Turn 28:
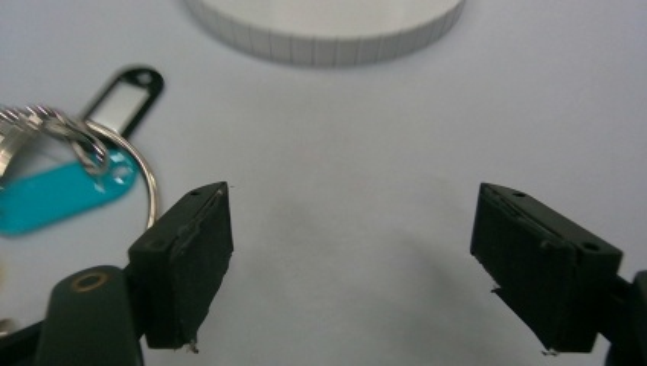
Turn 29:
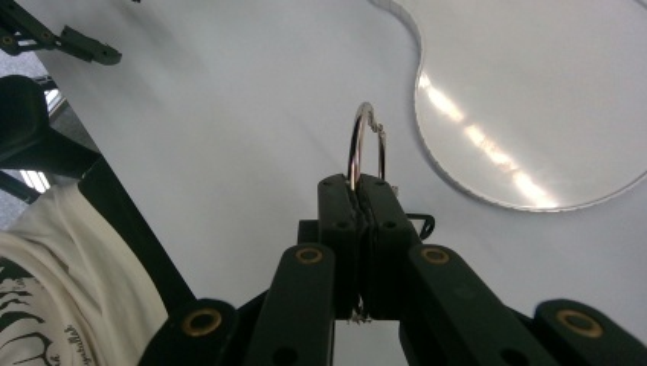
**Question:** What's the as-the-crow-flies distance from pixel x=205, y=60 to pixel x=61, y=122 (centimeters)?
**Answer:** 127.9 cm

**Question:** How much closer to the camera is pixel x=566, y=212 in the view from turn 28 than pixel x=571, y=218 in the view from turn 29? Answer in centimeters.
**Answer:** 9.4 cm

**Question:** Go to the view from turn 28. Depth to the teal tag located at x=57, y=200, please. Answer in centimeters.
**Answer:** 13.1 cm

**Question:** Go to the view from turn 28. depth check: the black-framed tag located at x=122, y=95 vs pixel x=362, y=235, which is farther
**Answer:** the black-framed tag located at x=122, y=95

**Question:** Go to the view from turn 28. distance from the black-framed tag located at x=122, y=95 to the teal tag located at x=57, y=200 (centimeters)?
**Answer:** 6.3 cm

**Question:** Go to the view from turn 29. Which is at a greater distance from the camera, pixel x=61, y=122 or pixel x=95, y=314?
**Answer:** pixel x=61, y=122

